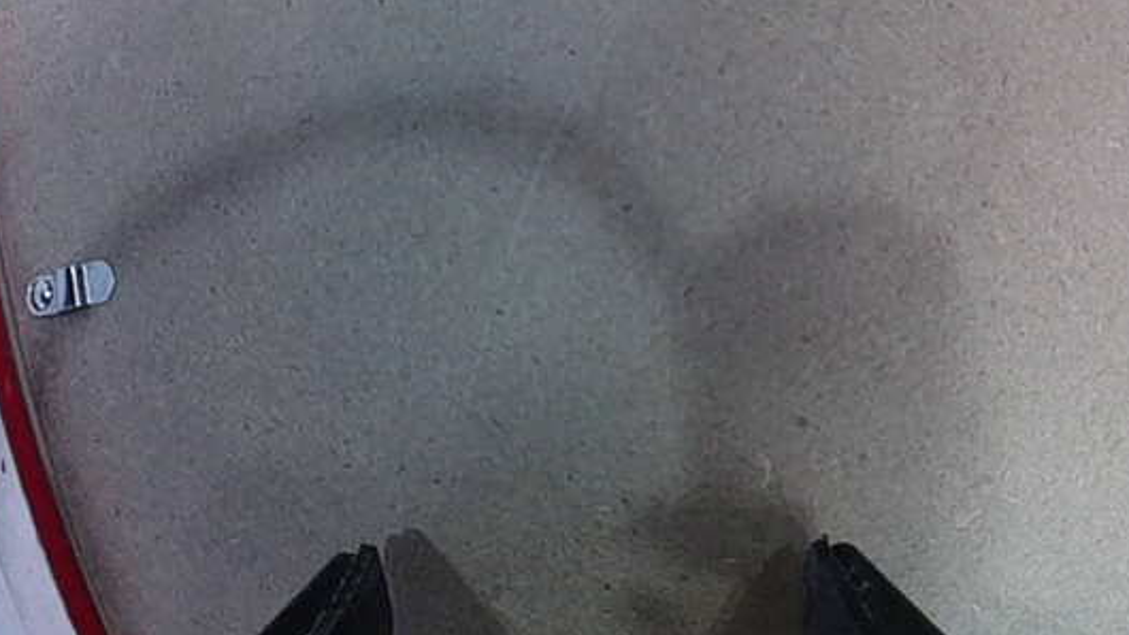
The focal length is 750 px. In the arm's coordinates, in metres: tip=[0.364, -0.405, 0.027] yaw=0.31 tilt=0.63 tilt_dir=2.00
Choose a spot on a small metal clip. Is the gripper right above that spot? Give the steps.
Small metal clip: pixel (86, 284)
Spot straight below the gripper: (597, 570)
Error right in the image ~ -0.092 m
Error up in the image ~ 0.043 m
Image right, in the arm's axes = (cos(yaw), sin(yaw)) = (cos(0.31), sin(0.31)) = (0.952, 0.305)
Image up, in the arm's axes = (-sin(yaw), cos(yaw)) = (-0.305, 0.952)
Move = error right * image right + error up * image up = -0.092 * (0.952, 0.305) + 0.043 * (-0.305, 0.952) = (-0.101, 0.013) m
Target = tip + move = (0.364, -0.405) + (-0.101, 0.013) = (0.263, -0.392) m
Length of the move = sqrt((-0.101)**2 + 0.013**2) = 0.102 m
Lined up (within 0.02 m)? 0.102 >= 0.02, so no
